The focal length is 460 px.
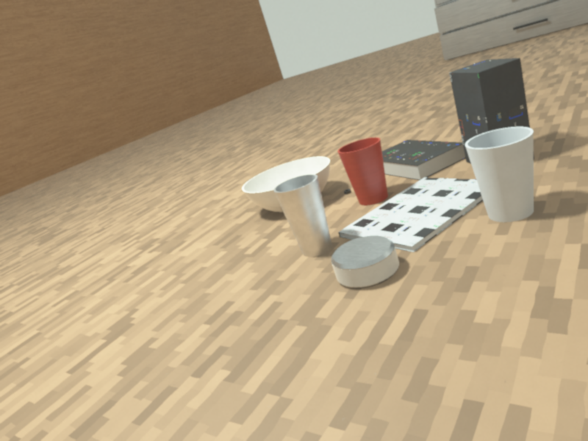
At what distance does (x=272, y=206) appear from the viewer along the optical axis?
35.77 inches

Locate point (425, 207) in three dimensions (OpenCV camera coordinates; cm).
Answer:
(20.7, -2.0, 71.9)

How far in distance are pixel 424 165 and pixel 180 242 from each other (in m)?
0.53

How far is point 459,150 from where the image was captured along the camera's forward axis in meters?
0.89

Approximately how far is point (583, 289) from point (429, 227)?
23.1 cm

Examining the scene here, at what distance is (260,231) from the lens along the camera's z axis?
0.89 meters

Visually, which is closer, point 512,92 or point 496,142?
point 496,142

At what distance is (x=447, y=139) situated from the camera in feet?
3.49

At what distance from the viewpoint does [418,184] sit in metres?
0.82

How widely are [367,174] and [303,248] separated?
0.637 ft

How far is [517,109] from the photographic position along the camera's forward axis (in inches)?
29.56

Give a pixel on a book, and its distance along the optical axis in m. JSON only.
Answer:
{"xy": [421, 158], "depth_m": 0.887}

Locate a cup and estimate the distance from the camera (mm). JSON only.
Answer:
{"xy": [305, 213], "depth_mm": 672}

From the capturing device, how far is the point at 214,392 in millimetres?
478

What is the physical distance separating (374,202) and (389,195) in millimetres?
41

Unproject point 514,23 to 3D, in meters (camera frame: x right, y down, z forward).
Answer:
(1.032, -0.922, 2.133)

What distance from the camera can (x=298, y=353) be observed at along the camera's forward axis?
494mm

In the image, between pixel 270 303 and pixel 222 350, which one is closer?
pixel 222 350

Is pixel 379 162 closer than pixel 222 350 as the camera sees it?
No
